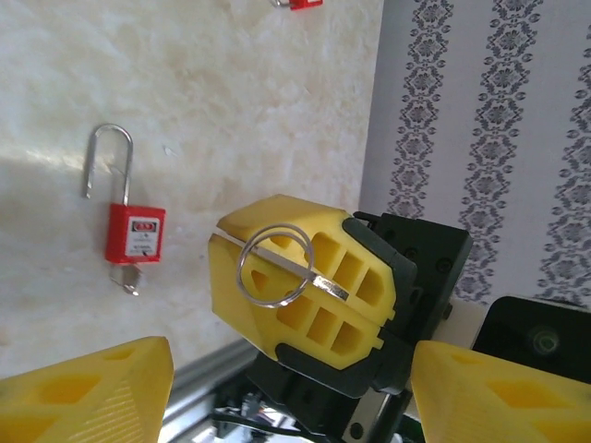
How far back from the lens is point (139, 37), in millimetres?
Answer:
278 mm.
what is distance of point (352, 101) to the camera
In millimetres, please.
Answer:
596 mm.
Can you tell how much farther the camera is from the silver shackle @ (127, 171) than from point (65, 125), in millimetres?
Answer:
43 mm.
What's the depth to the padlock @ (134, 233), in millimetres?
Answer:
278 mm.
